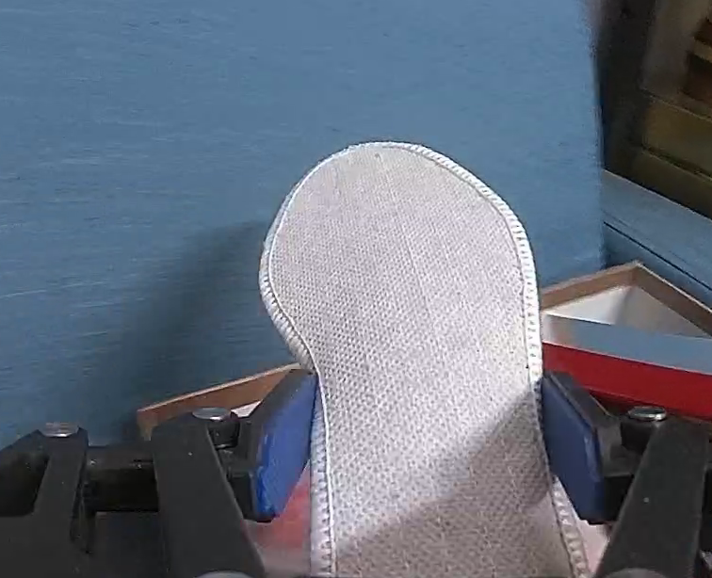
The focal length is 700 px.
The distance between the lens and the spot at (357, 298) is 16.6 centimetres.
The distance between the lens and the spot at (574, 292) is 37.3 centimetres.
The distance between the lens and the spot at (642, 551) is 6.8 centimetres.
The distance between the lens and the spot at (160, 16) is 26.7 centimetres.
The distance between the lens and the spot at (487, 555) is 12.6 centimetres.
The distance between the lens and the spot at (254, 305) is 31.2 centimetres.
